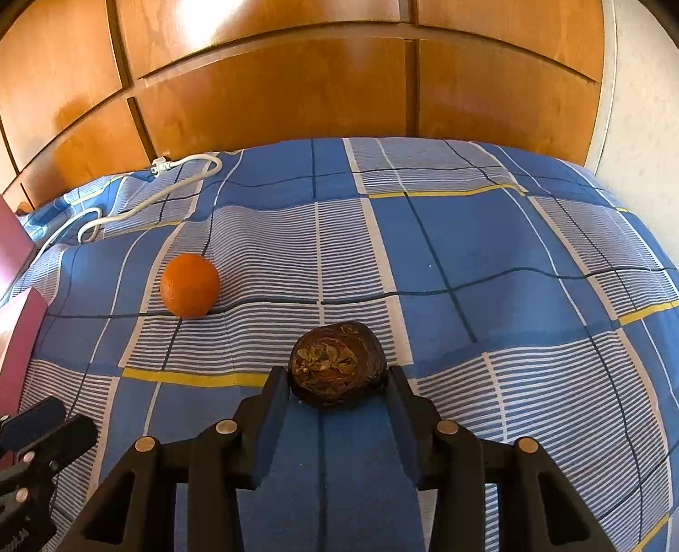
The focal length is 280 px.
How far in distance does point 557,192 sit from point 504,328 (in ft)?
0.75

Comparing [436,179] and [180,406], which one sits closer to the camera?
[180,406]

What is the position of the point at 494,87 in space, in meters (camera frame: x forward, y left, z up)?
(0.295, -0.225, 0.281)

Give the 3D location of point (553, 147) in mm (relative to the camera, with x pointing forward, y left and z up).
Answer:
(353, -377, 236)

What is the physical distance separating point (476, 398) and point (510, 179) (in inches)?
9.69

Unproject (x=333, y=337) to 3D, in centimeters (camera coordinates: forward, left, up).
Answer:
(11.3, 0.3, -2.5)

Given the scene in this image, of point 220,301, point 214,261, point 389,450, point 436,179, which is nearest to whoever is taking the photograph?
point 389,450

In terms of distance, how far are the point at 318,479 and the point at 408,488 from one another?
3.6 centimetres

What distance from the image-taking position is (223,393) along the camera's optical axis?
0.400ft

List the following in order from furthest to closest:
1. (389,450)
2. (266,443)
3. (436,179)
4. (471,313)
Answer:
(436,179) > (471,313) > (389,450) > (266,443)

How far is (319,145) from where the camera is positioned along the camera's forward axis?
313mm

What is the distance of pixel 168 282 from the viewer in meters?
0.14

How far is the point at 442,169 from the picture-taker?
0.27 metres

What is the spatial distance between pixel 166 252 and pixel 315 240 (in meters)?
0.13

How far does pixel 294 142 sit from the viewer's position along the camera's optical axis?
32.5 cm

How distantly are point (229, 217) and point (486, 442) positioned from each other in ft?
0.76

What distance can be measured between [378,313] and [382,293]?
0.01m

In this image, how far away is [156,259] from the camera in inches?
7.70

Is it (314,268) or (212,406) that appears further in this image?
(314,268)

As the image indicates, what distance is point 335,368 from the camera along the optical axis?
105 mm

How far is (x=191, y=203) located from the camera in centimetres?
25.5

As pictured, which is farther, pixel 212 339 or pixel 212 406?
pixel 212 339

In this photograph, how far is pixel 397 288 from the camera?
162 millimetres
